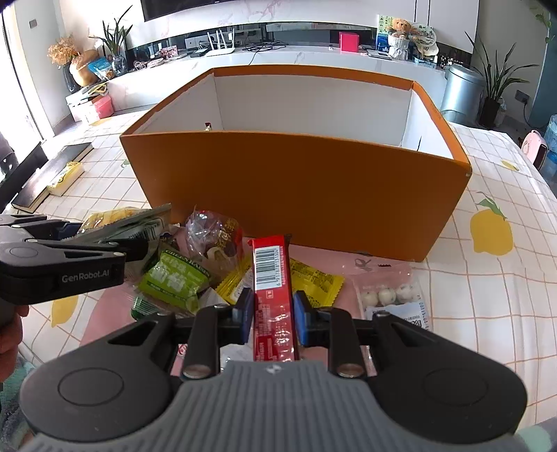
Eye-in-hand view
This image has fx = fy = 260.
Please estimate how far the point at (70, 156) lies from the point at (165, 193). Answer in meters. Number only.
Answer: 0.395
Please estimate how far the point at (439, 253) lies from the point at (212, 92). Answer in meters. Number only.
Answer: 0.371
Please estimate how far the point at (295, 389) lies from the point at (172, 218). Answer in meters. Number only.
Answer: 0.253
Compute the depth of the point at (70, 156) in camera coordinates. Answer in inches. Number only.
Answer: 16.2
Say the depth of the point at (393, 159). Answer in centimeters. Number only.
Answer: 15.6
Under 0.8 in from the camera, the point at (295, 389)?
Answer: no
